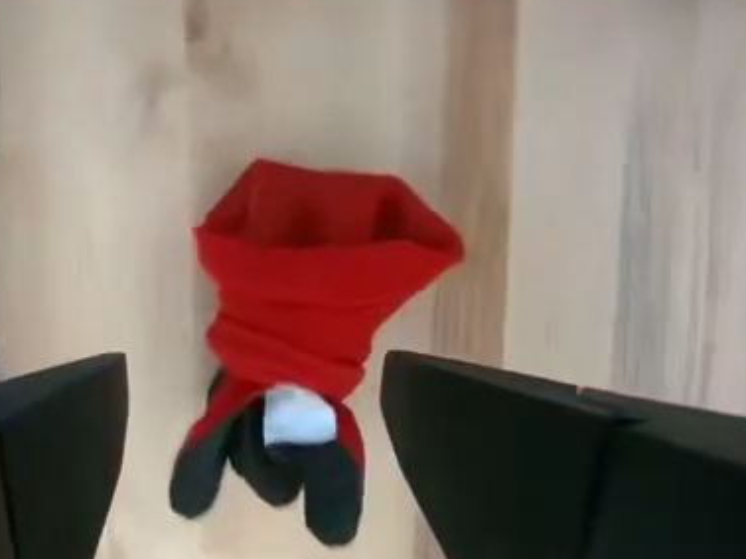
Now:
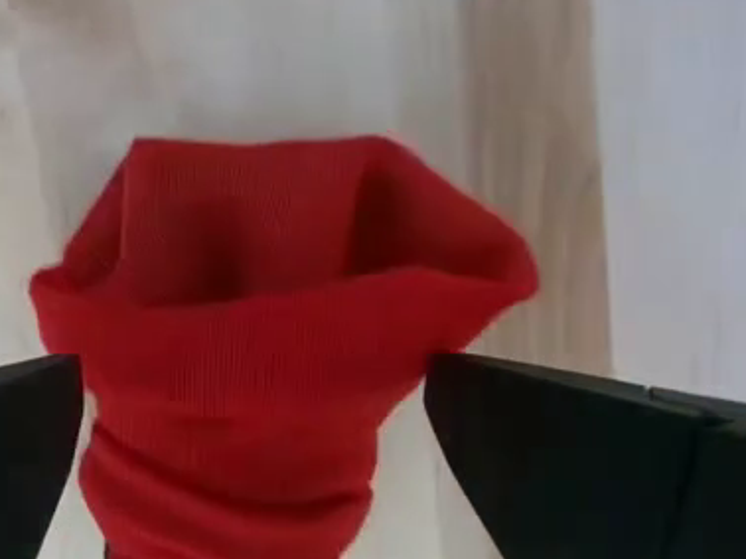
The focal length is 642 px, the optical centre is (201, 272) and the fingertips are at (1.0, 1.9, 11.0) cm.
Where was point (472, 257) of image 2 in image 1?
[434, 240]
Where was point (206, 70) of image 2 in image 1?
[299, 121]
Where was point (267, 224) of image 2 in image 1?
[336, 211]
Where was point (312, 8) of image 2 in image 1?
[362, 97]
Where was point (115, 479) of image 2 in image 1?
[232, 336]
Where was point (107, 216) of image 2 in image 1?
[239, 200]
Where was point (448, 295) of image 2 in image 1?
[419, 256]
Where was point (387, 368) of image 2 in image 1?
[384, 290]
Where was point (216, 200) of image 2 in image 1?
[302, 198]
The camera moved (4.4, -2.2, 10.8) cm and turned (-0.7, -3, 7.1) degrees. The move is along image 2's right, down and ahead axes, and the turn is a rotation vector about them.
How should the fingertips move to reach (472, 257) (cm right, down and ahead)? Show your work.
Match in image 1: (434, 240)
Lens distortion: small
Without the rotation = (434, 240) rotated by (0.7, 3, -7.1) degrees = (467, 200)
Shift in y = 200 − 257 = -57 px
Pixels from centre = 200 − 272 = -72 px
Depth = (focal length × move down − pixels from centre × move ahead) ÷ shift = (642 × (-2.2) − (-72) × 10.8) ÷ (-57) = (-1412.4 − (-777.6)) ÷ (-57) = -634.8 ÷ (-57) = 11.1 cm
Right of the camera = (x − centre x) × depth ÷ focal length = (472 − 201) × 11.1 ÷ 642 = 4.7 cm
Down from the camera = (y − centre y) × depth ÷ focal length = (257 − 272) × 11.1 ÷ 642 = -0.3 cm
From the fingertips = (right, down, depth) − fingertips = (4.7, -0.3, 11.1) − (1.0, 1.9, 11.0) = (3.7, -2.2, 0.1) cm
Between the fingers? no
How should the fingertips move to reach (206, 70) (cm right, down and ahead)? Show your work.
Match in image 1: (299, 121)
Lens distortion: small
Without the rotation = (299, 121) rotated by (0.7, 3, -7.1) degrees = (314, 98)
Shift in x = 314 − 206 = 108 px
Pixels from centre = 314 − 201 = 113 px
Depth = (focal length × move right − pixels from centre × move ahead) ÷ shift = (642 × 4.4 − 113 × 10.8) ÷ 108 = (2824.8 − 1220.4) ÷ 108 = 1604.4 ÷ 108 = 14.9 cm
Right of the camera = (x − centre x) × depth ÷ focal length = (206 − 201) × 14.9 ÷ 642 = 0.1 cm
Down from the camera = (y − centre y) × depth ÷ focal length = (70 − 272) × 14.9 ÷ 642 = -4.7 cm
From the fingertips = (right, down, depth) − fingertips = (0.1, -4.7, 14.9) − (1.0, 1.9, 11.0) = (-0.9, -6.6, 3.9) cm
Between the fingers? no
